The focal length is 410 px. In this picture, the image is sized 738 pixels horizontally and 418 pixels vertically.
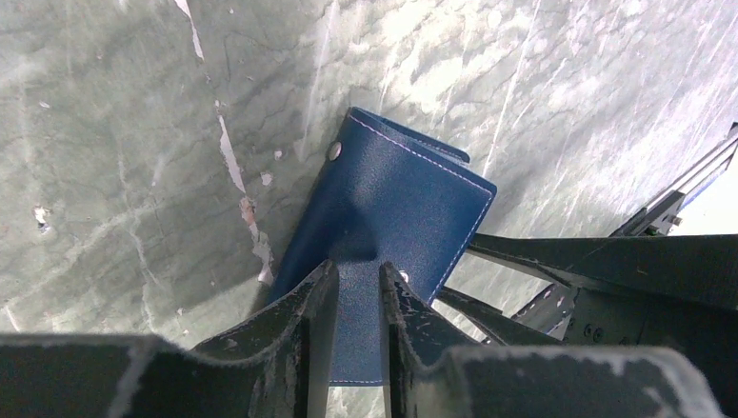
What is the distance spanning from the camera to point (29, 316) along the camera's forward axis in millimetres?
108

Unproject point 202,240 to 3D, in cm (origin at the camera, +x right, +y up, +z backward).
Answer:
(-5.2, -1.0, -12.9)

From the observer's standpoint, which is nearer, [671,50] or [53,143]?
[53,143]

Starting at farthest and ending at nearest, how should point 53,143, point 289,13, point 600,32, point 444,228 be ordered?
point 600,32 → point 444,228 → point 289,13 → point 53,143

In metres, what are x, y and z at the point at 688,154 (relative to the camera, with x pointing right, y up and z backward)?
(0.344, 0.058, -0.435)

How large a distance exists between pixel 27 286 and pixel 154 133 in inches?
1.99

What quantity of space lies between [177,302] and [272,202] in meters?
0.045

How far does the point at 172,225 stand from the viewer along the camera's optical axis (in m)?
0.121

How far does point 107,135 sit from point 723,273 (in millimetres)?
172

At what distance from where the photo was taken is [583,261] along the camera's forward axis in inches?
6.01

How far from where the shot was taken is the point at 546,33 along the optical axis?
7.54 inches

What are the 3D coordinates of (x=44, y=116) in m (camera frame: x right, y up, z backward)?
(-0.073, 0.021, -0.093)

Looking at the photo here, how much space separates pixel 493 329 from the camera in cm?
16.4

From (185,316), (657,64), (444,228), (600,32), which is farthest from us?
(657,64)

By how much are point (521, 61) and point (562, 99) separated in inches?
2.04

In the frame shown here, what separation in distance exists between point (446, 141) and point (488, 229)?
0.260 ft

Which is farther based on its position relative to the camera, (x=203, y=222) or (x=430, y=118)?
(x=430, y=118)

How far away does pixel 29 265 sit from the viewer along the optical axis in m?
0.103

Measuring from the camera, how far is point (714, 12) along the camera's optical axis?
30.7cm

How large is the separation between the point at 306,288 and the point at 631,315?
5.35 inches

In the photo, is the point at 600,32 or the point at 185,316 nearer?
the point at 185,316

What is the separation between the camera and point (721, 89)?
405mm

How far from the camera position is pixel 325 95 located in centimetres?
13.4
